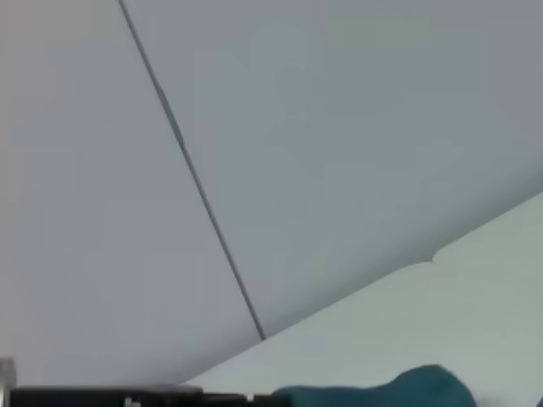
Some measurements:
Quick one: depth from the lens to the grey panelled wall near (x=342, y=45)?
Depth: 87.4 cm.
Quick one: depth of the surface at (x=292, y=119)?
About 86.7 cm from the camera.
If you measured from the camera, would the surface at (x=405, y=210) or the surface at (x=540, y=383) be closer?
That's the surface at (x=540, y=383).
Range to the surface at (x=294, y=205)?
I'd say 87.6 cm.
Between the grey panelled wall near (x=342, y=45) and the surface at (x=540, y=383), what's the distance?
Looks like 39.3 cm.
